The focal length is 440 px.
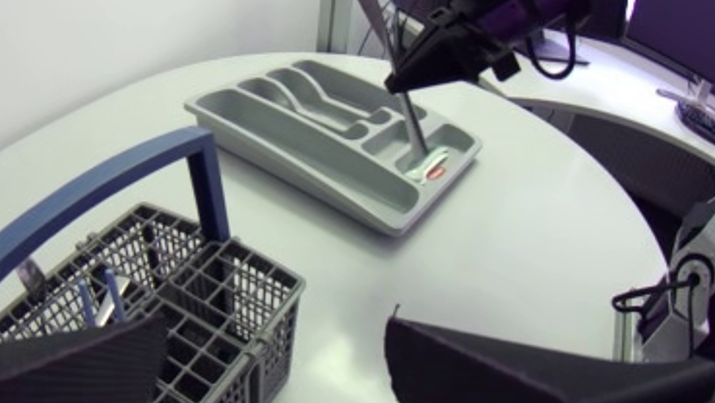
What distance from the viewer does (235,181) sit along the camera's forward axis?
544 millimetres

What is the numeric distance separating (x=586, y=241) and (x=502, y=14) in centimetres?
35.4

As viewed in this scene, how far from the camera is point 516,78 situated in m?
1.066

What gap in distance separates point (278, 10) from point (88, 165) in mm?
774

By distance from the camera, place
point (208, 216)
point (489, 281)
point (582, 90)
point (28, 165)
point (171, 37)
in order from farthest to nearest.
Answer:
point (582, 90), point (171, 37), point (28, 165), point (489, 281), point (208, 216)

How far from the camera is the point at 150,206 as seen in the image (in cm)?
30.4

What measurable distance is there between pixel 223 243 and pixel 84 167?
37.7cm

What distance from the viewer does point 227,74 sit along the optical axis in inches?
32.22

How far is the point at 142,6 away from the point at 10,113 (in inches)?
12.93

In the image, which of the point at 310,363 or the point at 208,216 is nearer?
the point at 208,216

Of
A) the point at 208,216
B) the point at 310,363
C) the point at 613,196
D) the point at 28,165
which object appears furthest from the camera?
the point at 613,196

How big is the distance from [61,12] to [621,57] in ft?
6.906

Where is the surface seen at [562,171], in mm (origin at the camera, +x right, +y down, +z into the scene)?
(357, -52, 701)

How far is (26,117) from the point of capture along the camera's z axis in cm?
57.3

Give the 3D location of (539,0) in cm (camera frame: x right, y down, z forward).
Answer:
(17.1, -17.8, 34.5)

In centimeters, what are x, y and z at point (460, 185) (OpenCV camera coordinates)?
(14.6, -2.3, 61.3)

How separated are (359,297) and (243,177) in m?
0.233

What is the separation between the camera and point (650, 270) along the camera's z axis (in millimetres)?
529

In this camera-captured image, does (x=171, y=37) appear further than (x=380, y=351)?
Yes

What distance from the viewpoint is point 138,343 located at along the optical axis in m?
0.081

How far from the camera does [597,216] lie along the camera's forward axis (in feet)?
2.007

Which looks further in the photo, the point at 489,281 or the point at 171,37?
the point at 171,37

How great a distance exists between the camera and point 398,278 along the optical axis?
45.4 cm
